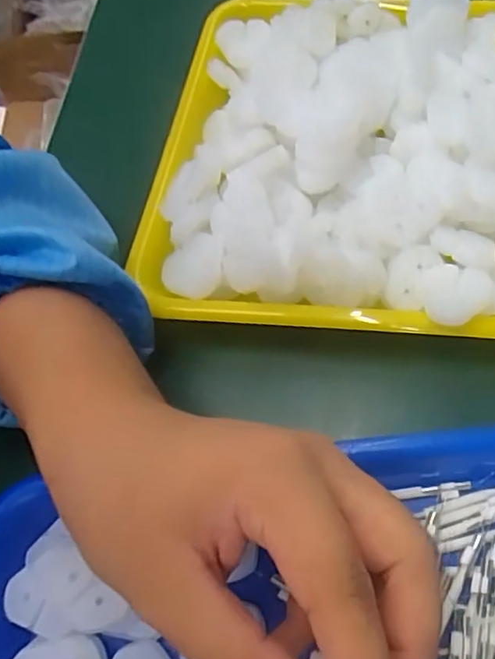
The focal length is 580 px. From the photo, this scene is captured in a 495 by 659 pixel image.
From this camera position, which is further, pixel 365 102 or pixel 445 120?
pixel 365 102

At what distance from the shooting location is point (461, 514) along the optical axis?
24.9 cm

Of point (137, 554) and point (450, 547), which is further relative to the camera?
point (450, 547)

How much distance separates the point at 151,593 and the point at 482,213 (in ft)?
0.785

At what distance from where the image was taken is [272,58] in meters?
0.385

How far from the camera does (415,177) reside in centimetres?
30.4

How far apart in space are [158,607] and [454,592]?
0.427 feet

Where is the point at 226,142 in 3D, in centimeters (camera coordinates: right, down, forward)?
(-0.7, -10.6, 34.8)

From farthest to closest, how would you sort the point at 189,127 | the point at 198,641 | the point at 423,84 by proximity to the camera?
1. the point at 189,127
2. the point at 423,84
3. the point at 198,641

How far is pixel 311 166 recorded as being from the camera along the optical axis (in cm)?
32.8

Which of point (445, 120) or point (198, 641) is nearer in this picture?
point (198, 641)

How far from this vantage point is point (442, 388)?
0.976ft

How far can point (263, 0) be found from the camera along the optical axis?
40.9cm

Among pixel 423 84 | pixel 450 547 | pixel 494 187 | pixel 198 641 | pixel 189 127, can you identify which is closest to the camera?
pixel 198 641

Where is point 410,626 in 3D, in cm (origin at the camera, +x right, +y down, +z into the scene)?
(5.0, 9.1, 16.7)

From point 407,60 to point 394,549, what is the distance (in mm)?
281

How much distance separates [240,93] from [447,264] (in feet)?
0.585

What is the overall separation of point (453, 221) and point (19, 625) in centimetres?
27.8

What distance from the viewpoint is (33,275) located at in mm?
271

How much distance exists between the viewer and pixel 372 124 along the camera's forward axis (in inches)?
13.39

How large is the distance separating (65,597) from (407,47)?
0.334 metres

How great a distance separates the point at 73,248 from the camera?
0.275m

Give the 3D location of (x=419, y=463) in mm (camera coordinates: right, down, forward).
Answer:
(79, 60, 251)
